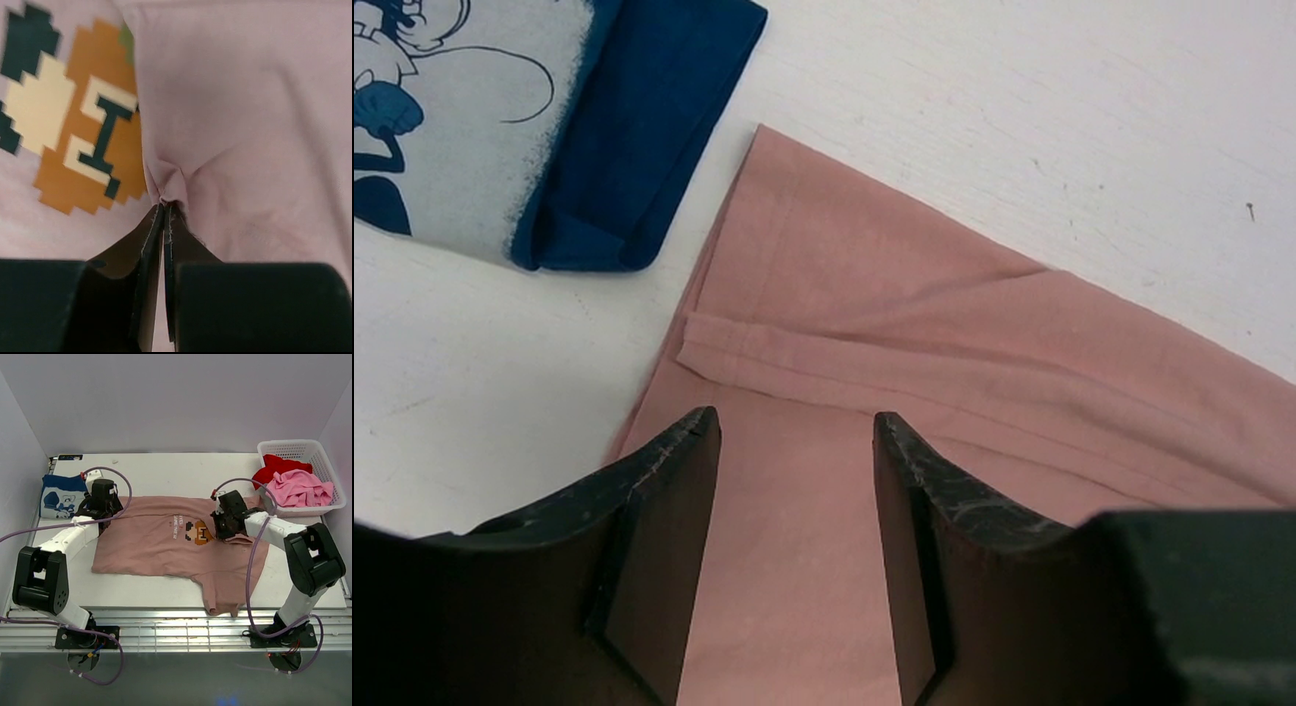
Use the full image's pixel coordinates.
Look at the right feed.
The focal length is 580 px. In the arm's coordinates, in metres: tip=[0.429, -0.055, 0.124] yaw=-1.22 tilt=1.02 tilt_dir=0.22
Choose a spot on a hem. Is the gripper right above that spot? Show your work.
Hem: at (840, 353)
Spot straight below the gripper: (753, 426)
Gap right in the image ~ 0.039 m
Gap up in the image ~ 0.034 m
Image right, in the arm's axes = (cos(yaw), sin(yaw)) = (cos(-1.22), sin(-1.22)) = (0.344, -0.939)
Image up, in the arm's axes = (-sin(yaw), cos(yaw)) = (0.939, 0.344)
Move = gap right * image right + gap up * image up = 0.039 * (0.344, -0.939) + 0.034 * (0.939, 0.344) = (0.045, -0.025) m
Goal = tip + move = (0.429, -0.055) + (0.045, -0.025) = (0.474, -0.080) m
Length of the move = sqrt(0.045**2 + (-0.025)**2) = 0.051 m
Lined up (within 0.02 m)? 0.051 >= 0.02, so no
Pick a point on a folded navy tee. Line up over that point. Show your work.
Folded navy tee: at (635, 132)
Spot straight below the gripper: (753, 426)
Gap right in the image ~ -0.055 m
Gap up in the image ~ 0.127 m
Image right, in the arm's axes = (cos(yaw), sin(yaw)) = (cos(-1.22), sin(-1.22)) = (0.344, -0.939)
Image up, in the arm's axes = (-sin(yaw), cos(yaw)) = (0.939, 0.344)
Move = gap right * image right + gap up * image up = -0.055 * (0.344, -0.939) + 0.127 * (0.939, 0.344) = (0.100, 0.095) m
Goal = tip + move = (0.429, -0.055) + (0.100, 0.095) = (0.529, 0.040) m
Length of the move = sqrt(0.100**2 + 0.095**2) = 0.138 m
Lined up before the move (within 0.02 m)? 0.138 >= 0.02, so no
